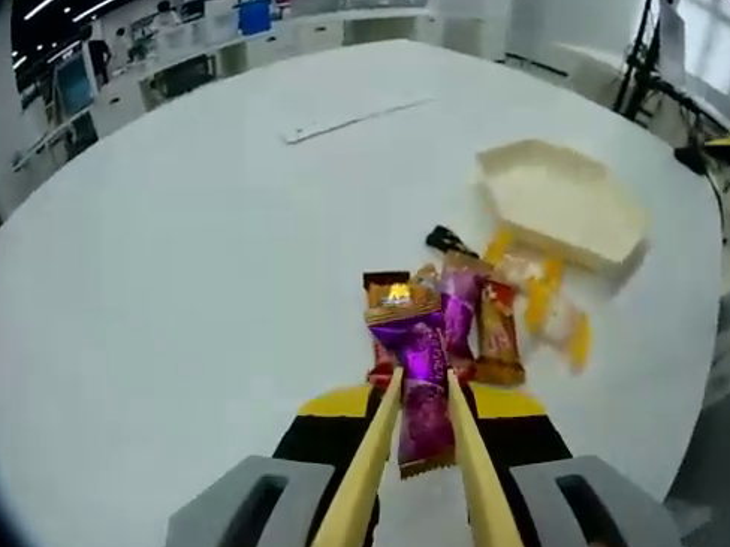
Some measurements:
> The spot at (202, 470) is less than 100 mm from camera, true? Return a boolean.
False
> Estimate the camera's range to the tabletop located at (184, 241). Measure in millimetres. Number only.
312
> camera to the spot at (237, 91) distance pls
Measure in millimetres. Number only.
652
